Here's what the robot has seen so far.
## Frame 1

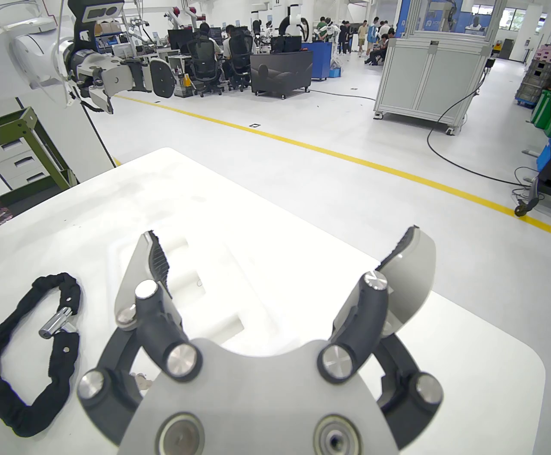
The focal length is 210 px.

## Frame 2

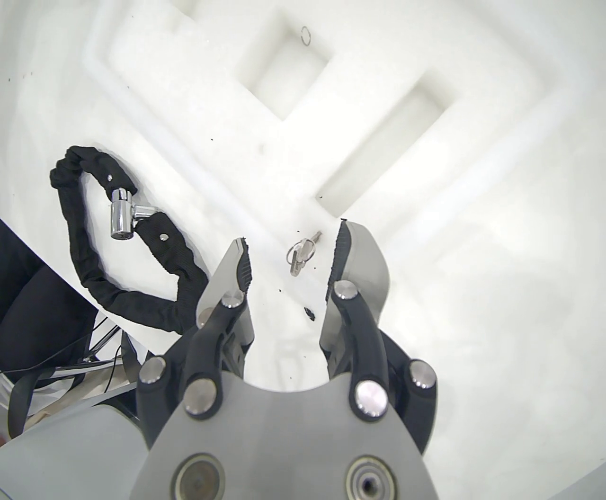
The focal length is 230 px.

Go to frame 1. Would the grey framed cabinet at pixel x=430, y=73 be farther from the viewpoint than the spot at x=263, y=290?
yes
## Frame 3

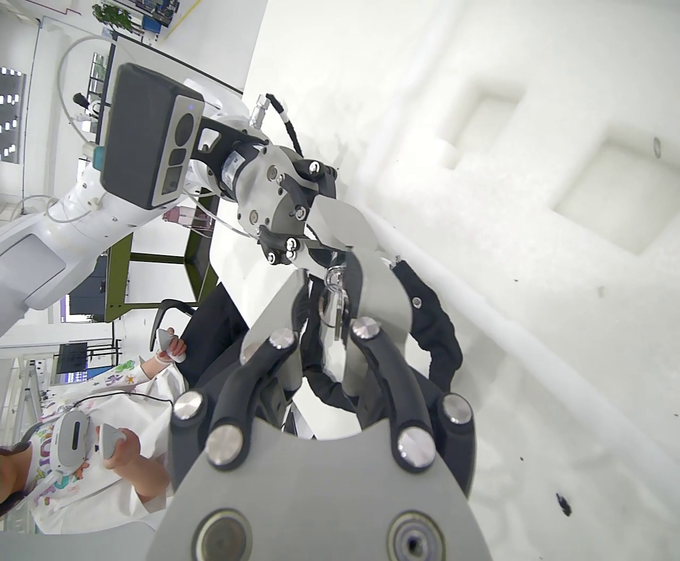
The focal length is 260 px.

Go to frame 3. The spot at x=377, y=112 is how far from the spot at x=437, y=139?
~10.6 centimeters
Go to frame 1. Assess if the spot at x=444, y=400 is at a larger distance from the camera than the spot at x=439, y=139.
no
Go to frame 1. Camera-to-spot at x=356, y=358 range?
It's about 6.1 centimeters away.
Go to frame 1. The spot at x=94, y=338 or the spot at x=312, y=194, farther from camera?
The farther one is the spot at x=312, y=194.
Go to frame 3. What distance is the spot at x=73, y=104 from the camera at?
Its depth is about 363.2 centimeters.
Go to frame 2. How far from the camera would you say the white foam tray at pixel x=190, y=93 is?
16.5 centimeters from the camera.
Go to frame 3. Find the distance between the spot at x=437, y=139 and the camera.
Approximately 18.4 centimeters.
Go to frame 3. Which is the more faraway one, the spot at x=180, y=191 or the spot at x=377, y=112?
The farther one is the spot at x=377, y=112.
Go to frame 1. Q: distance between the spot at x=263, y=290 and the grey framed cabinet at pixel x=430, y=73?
Best guess: 283.2 centimeters.
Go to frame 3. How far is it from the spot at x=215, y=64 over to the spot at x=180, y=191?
I'd say 299.7 centimeters.
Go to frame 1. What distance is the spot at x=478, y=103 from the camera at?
I'd estimate 299.3 centimeters.
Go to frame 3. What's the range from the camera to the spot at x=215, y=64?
The camera is 227.5 centimeters from the spot at x=215, y=64.
